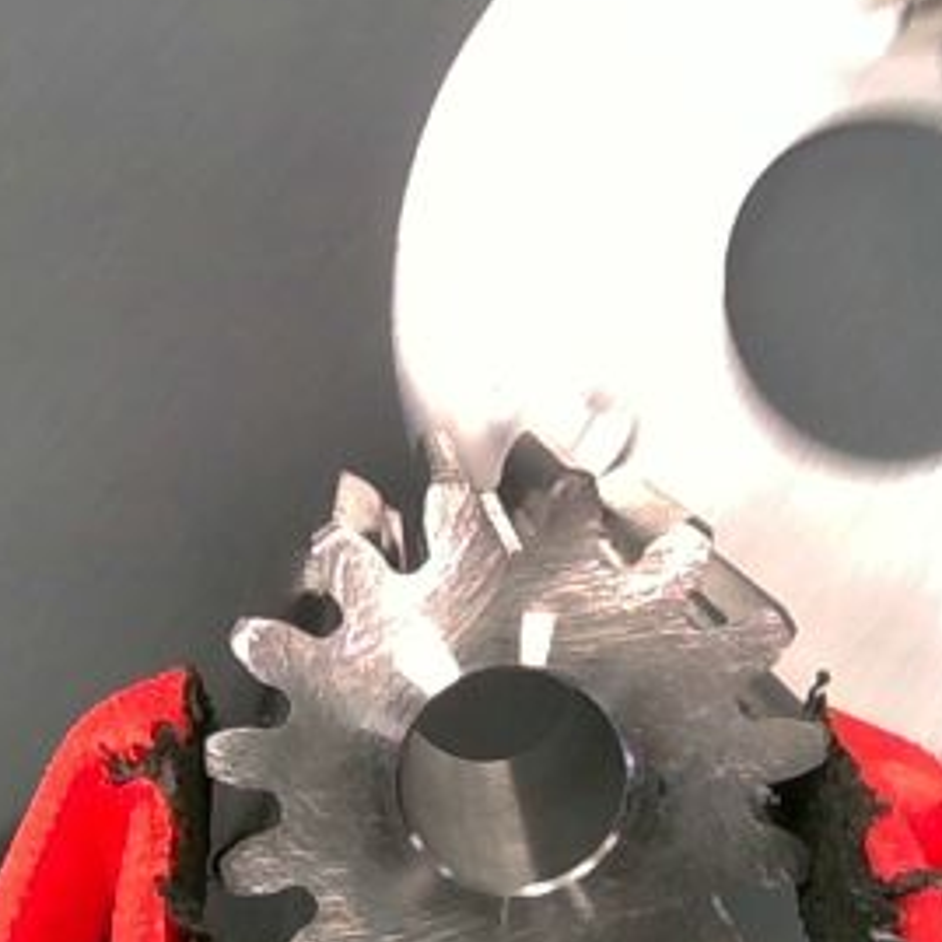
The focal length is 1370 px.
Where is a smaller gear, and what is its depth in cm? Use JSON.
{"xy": [513, 782], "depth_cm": 9.8}
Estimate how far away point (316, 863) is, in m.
0.09
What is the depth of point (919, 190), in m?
0.20
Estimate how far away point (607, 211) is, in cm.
19.0
